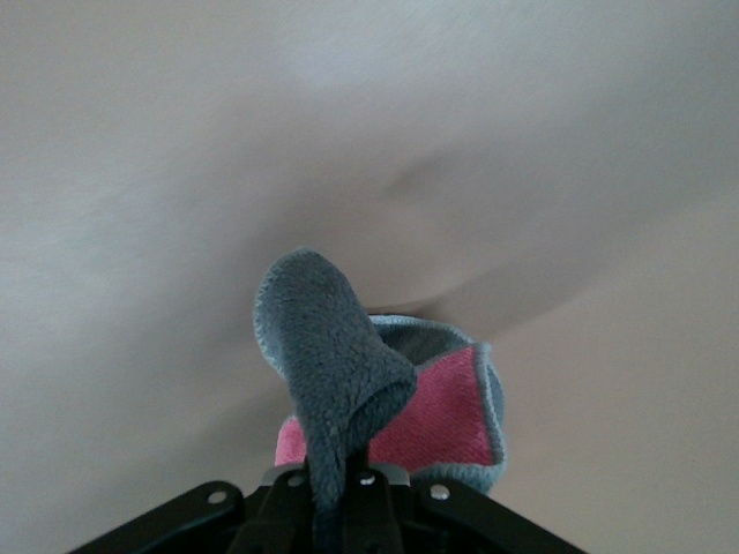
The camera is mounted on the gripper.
**Question:** From this vantage point, how far off is the spot at pixel (x=440, y=286) (centimetres)?
**Answer:** approx. 25.2 cm

**Question:** How much distance separates the camera from the spot at pixel (x=265, y=382) (centimetres)?
**Answer:** approx. 28.0 cm

**Question:** From the camera, how far is the spot at pixel (x=101, y=387) (centimetres)?
**Answer:** approx. 28.4 cm

**Question:** I need to know which of the spot at pixel (x=297, y=521) and the spot at pixel (x=6, y=192) is farther from the camera.
**Answer:** the spot at pixel (x=6, y=192)

**Question:** Give me the range from the camera to the spot at pixel (x=184, y=503). (in centimetres)
**Answer:** approx. 10.6 cm

